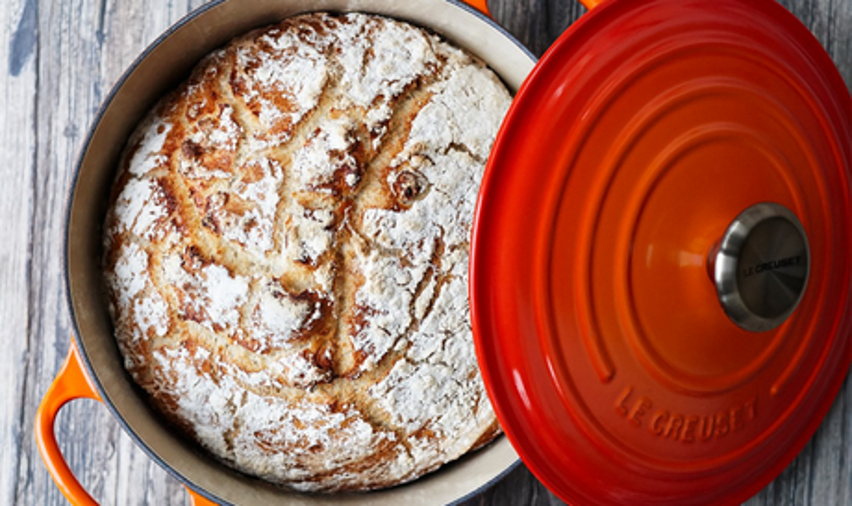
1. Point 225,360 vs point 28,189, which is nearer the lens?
Point 225,360 is the nearer one.
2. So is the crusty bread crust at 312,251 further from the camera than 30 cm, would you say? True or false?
True.
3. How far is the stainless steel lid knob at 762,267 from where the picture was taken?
About 42.4 cm from the camera.
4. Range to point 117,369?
That's 51.6 cm.
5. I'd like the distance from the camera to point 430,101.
Roughly 50.2 cm.
